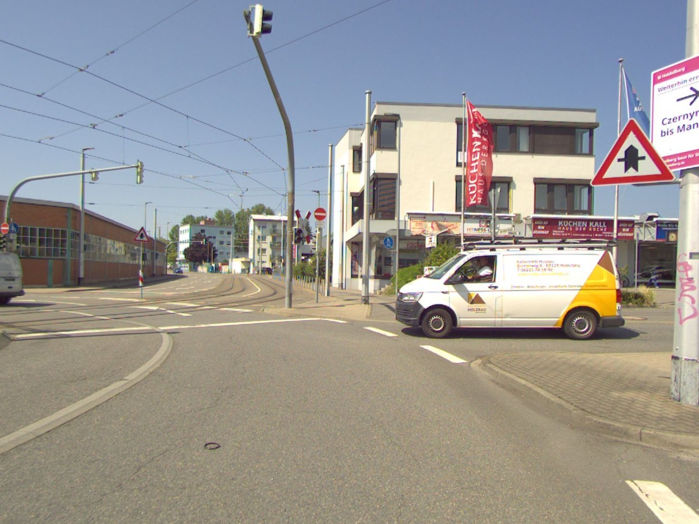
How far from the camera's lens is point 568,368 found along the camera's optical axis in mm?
7080

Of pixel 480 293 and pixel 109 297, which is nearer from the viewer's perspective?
pixel 480 293

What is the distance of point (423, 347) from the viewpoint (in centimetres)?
911

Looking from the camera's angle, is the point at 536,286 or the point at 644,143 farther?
the point at 536,286

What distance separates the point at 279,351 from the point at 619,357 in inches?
221

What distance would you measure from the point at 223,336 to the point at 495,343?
17.8 feet

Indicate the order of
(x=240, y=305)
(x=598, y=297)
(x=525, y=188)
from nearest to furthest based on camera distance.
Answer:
(x=598, y=297), (x=240, y=305), (x=525, y=188)

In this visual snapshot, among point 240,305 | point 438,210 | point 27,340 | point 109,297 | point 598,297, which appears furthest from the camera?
point 438,210

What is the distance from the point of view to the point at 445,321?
428 inches

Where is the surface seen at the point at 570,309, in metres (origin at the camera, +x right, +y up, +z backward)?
(4.72, -1.00, -10.84)

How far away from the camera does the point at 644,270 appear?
33.7 meters

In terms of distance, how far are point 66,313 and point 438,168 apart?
2306 centimetres

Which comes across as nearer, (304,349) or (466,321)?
(304,349)

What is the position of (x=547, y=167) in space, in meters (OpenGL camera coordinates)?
(12.41, 5.71, -31.72)

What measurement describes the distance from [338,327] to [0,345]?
6661 mm

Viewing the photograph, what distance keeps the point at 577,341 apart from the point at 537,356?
97.6 inches

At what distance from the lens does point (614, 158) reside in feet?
19.9

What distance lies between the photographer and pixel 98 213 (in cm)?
4084

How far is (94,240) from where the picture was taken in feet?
131

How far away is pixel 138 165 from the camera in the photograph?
81.9ft

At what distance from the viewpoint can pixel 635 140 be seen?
602 centimetres

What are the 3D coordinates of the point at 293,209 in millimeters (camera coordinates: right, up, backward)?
(-2149, 1897, -18462)

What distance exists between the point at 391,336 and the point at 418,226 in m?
18.3
